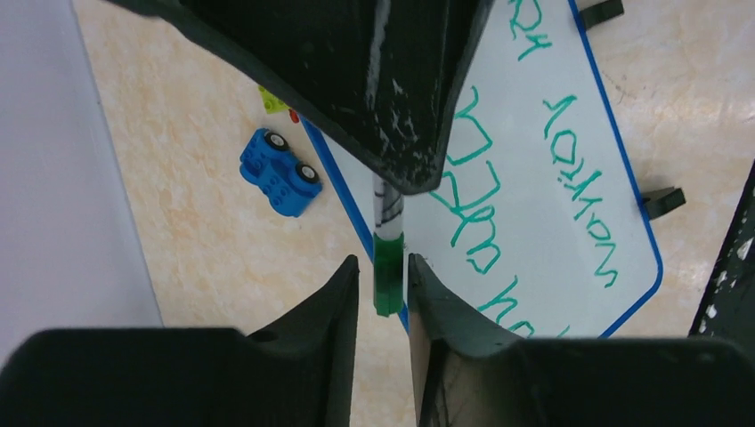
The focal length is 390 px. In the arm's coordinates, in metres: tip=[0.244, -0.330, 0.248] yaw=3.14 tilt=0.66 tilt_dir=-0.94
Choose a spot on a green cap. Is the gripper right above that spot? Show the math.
Green cap: at (388, 286)
Spot straight below the gripper: (383, 263)
Offset right in the picture ≈ 0.004 m
Offset up in the picture ≈ -0.006 m
Picture right, in the arm's axes = (cos(yaw), sin(yaw)) = (cos(3.14), sin(3.14)) = (-1.000, 0.002)
Picture up, in the arm's axes = (-sin(yaw), cos(yaw)) = (-0.002, -1.000)
Move = offset right · picture right + offset up · picture up = 0.004 · (-1.000, 0.002) + (-0.006) · (-0.002, -1.000) = (-0.004, 0.006) m
Goal = tip + move = (0.244, -0.330) + (-0.004, 0.006) = (0.240, -0.324) m
Length of the move = √((-0.004)² + 0.006²) = 0.007 m
Lined up (within 0.02 m)? 0.007 < 0.02, so yes
